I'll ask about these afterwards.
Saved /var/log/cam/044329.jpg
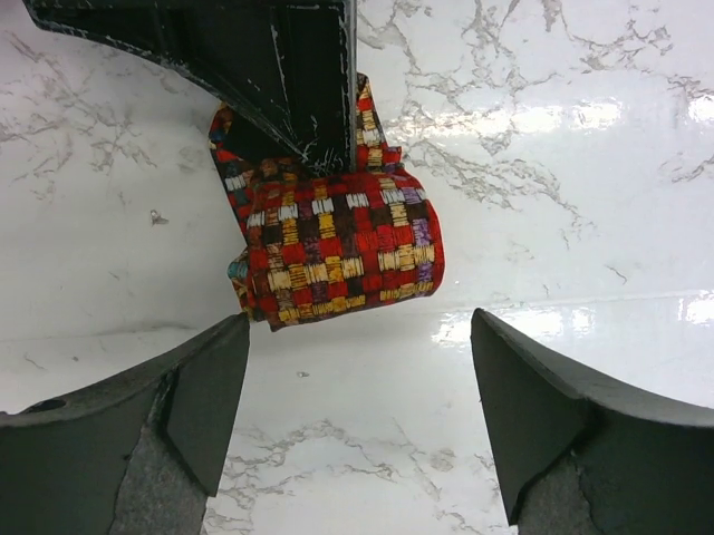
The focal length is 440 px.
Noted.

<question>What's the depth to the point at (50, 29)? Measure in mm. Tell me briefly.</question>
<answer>Roughly 137 mm.</answer>
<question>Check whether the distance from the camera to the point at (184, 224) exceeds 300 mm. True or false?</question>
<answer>false</answer>
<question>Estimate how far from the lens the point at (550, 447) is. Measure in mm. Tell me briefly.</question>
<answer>Maybe 87 mm.</answer>
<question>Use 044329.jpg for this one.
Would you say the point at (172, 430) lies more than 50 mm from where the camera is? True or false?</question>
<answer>true</answer>
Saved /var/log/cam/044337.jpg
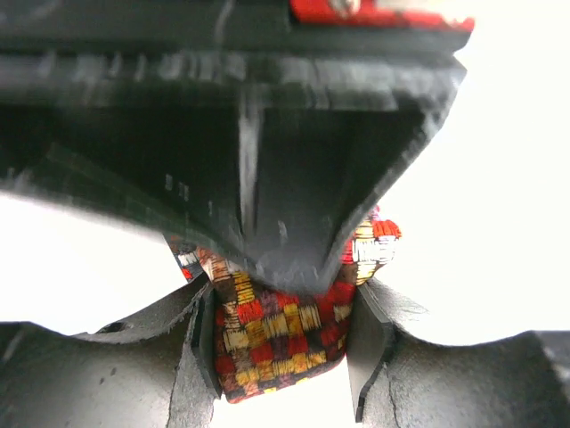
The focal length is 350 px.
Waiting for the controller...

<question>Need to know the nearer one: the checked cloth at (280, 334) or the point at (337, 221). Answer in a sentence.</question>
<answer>The point at (337, 221) is closest.</answer>
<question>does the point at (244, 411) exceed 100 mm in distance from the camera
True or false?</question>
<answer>true</answer>
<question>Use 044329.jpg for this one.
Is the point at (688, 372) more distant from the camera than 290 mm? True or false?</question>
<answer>false</answer>
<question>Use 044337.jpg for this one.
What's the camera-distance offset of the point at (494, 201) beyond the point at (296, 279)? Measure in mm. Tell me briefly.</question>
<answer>Just about 77 mm.</answer>
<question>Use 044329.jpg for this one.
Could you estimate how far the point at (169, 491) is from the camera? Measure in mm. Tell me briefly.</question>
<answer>Roughly 89 mm from the viewpoint.</answer>
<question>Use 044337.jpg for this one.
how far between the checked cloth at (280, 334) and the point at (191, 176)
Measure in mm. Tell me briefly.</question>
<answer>61 mm or so.</answer>
